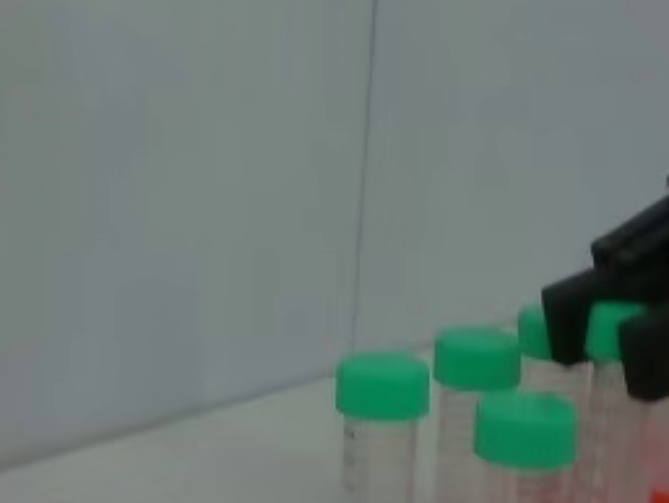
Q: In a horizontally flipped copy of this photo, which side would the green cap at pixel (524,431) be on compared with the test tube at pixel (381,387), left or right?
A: left
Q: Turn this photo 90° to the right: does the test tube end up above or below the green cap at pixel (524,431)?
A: above
